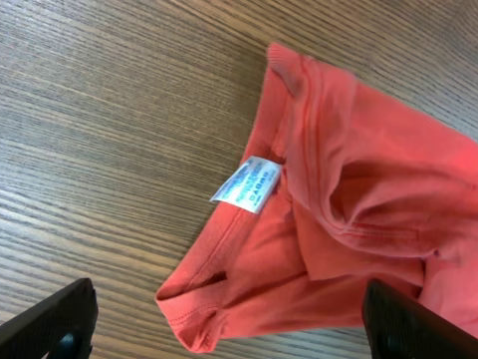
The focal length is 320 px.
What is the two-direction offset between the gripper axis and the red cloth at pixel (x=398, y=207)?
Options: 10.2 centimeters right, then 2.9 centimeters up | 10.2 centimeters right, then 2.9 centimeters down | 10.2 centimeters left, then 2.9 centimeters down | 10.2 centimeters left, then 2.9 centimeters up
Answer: 10.2 centimeters right, then 2.9 centimeters down
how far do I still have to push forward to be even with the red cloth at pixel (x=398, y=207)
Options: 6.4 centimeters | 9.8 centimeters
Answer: 9.8 centimeters
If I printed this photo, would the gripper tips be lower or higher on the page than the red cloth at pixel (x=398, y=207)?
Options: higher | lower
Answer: lower
